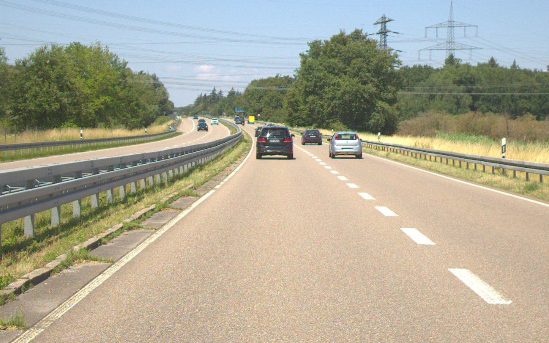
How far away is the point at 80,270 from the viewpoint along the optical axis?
45.5 ft

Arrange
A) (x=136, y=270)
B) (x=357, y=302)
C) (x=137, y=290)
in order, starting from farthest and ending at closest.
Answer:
(x=136, y=270) → (x=137, y=290) → (x=357, y=302)

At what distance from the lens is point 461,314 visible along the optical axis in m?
10.6

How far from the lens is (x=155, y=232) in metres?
18.9

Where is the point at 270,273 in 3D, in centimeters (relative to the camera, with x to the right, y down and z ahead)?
(-4, 105, 1358)

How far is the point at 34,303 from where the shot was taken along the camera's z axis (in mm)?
11176

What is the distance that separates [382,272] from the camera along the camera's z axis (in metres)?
13.8

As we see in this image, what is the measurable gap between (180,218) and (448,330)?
12.0 metres

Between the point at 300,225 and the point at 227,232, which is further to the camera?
the point at 300,225

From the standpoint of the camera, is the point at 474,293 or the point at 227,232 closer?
the point at 474,293

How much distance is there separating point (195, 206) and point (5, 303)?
13491mm

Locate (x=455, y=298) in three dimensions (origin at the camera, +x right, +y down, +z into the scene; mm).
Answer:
(1622, 1129, 11630)

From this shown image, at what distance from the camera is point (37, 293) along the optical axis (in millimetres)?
11892

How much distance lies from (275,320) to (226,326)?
1.55 feet

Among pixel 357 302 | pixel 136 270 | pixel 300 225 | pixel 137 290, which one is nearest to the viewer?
pixel 357 302

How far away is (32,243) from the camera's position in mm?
15942

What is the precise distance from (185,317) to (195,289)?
1705mm

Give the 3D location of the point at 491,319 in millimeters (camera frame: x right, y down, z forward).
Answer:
(1732, 1174, 10361)

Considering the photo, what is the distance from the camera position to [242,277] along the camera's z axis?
514 inches

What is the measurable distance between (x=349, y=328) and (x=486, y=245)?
7.45 meters

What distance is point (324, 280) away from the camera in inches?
507

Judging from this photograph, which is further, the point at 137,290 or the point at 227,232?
the point at 227,232

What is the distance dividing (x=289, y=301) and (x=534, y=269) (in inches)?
150
